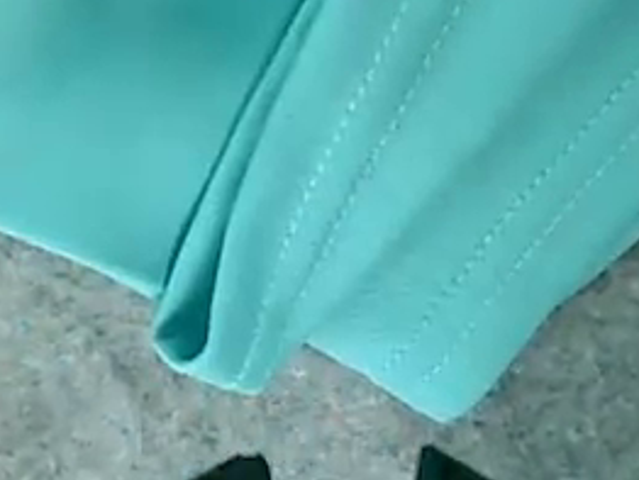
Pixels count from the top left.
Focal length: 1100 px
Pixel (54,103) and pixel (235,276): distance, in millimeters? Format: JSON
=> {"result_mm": 35}
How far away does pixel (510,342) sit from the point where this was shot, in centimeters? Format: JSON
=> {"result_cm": 18.1}
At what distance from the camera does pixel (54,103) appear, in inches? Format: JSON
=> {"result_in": 6.0}
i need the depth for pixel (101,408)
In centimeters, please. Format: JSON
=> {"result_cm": 18.9}
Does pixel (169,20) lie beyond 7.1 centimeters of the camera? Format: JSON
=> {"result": true}
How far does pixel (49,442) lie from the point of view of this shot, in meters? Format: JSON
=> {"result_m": 0.191}
